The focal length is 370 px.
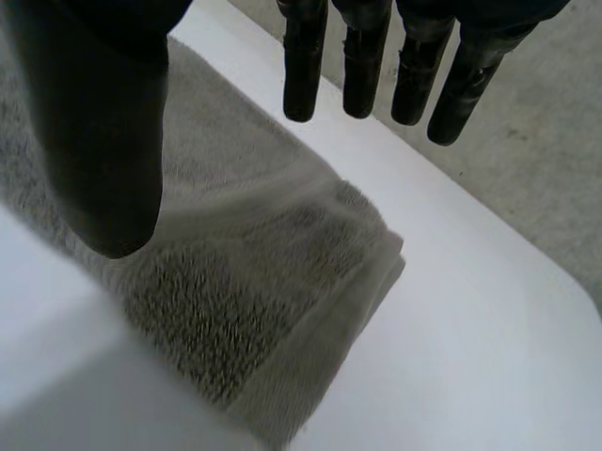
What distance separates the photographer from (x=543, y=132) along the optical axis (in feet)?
1.729

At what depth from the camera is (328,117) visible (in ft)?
1.658

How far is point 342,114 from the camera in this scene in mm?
547

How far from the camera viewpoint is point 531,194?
55.5 cm

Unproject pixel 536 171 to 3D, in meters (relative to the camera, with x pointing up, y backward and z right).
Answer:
(0.076, -0.544, 0.354)

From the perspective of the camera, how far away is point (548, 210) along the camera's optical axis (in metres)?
0.550

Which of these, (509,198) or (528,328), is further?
(509,198)

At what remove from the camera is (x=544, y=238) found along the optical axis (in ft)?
1.850

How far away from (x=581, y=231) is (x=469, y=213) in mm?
177

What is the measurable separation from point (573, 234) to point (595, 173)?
93mm

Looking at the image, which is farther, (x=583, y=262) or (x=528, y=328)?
(x=583, y=262)

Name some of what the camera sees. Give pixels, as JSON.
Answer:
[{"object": "towel", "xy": [253, 272]}]

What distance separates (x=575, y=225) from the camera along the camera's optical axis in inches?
21.26

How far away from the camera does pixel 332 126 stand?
48.8cm

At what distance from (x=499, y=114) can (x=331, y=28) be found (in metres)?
0.306

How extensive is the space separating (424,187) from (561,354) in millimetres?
241

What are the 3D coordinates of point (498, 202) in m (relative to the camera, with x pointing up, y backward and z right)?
(0.031, -0.581, 0.316)
